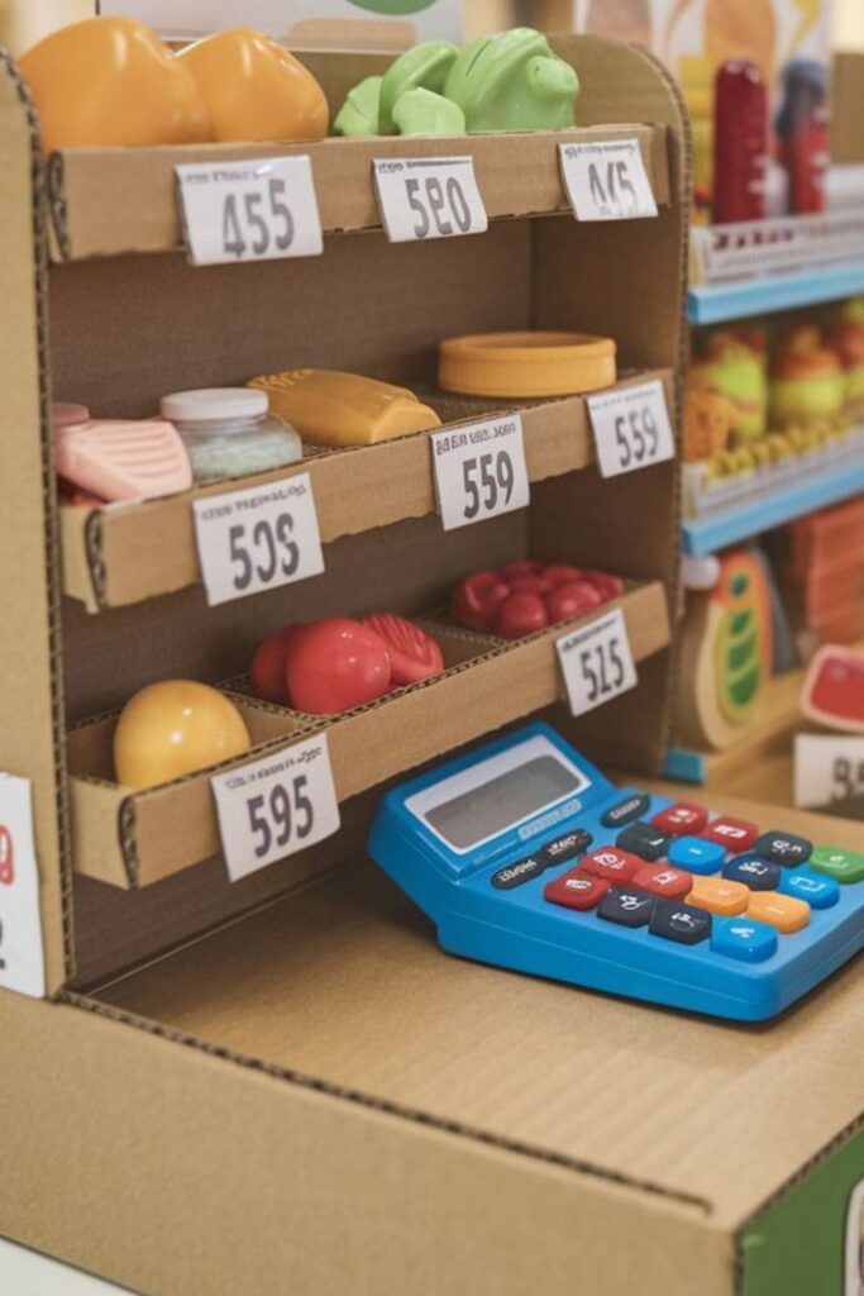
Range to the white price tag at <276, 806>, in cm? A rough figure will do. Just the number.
115
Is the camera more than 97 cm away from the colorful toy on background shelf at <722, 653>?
yes
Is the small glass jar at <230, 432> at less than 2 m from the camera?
yes
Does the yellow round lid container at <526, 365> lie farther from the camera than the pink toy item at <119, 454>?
yes
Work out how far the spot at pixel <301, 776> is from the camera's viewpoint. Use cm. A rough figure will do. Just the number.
117
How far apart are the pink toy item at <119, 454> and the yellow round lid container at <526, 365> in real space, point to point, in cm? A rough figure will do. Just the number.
29
